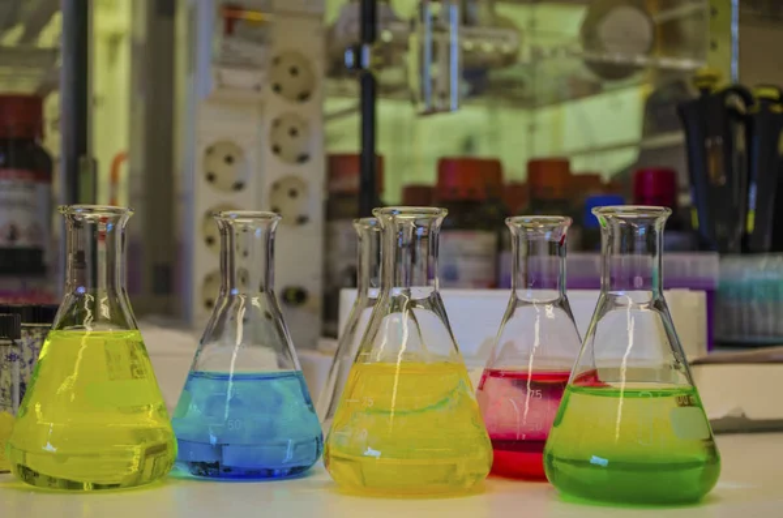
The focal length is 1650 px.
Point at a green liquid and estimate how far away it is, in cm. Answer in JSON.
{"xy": [632, 445], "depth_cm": 60.1}
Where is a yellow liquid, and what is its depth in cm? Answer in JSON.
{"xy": [407, 431], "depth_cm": 61.4}
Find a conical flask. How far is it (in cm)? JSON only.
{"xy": [630, 384], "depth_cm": 62.1}
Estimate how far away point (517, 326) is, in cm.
67.3
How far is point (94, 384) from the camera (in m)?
0.623
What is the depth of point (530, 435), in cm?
66.1
